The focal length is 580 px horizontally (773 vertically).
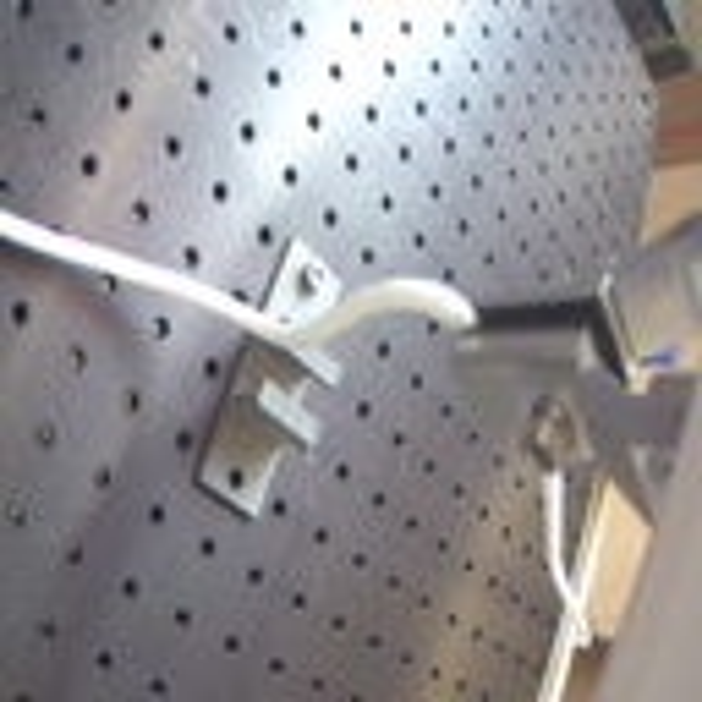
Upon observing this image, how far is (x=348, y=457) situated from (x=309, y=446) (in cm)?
4.6

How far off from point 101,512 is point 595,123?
39.1 cm

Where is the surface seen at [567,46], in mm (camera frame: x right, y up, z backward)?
(155, 170, -380)

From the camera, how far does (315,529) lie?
0.26m

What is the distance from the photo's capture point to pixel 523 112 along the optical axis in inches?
13.64

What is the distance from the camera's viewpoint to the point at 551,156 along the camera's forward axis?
364 millimetres

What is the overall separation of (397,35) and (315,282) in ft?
0.38

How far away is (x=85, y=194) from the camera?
0.20 metres

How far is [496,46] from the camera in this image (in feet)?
1.09

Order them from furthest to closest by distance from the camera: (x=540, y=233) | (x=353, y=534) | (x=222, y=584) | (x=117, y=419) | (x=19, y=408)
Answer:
(x=540, y=233), (x=353, y=534), (x=222, y=584), (x=117, y=419), (x=19, y=408)

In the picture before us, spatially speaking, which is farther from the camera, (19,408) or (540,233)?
(540,233)

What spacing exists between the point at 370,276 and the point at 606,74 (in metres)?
0.28

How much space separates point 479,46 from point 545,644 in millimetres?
299

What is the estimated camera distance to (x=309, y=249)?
25.4 centimetres

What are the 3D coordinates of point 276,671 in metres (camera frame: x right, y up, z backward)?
(-0.036, -0.109, -0.248)

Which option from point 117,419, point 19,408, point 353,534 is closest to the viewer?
point 19,408

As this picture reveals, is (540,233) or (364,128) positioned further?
(540,233)

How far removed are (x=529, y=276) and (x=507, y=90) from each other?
0.09 m

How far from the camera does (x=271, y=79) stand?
25.0 cm

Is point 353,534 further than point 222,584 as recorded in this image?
Yes

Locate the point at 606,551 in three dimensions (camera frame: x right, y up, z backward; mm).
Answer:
(307, -181, -649)

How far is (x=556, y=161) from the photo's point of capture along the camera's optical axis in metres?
0.37

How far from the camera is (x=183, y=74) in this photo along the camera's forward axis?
218mm
